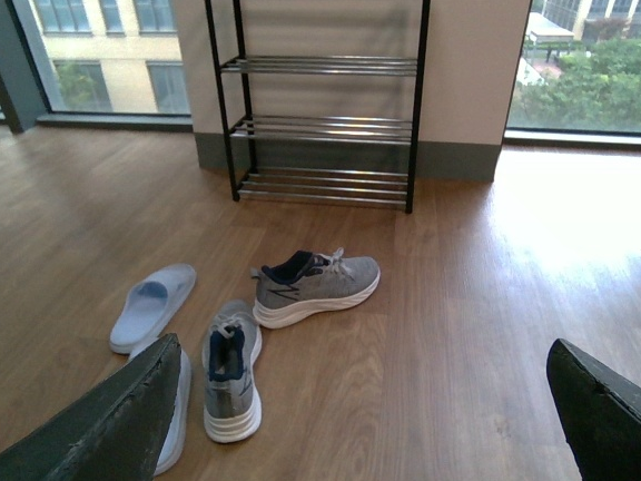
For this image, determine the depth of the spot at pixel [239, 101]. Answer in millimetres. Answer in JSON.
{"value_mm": 1329}
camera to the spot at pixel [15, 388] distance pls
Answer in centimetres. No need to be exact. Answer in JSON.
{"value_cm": 72}
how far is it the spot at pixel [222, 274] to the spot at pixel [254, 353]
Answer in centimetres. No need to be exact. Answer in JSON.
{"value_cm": 29}
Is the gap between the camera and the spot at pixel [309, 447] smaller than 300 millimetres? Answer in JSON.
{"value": false}
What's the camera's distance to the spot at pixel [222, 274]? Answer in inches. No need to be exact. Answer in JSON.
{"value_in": 38}
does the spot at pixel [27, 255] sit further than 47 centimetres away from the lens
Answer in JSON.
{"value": true}
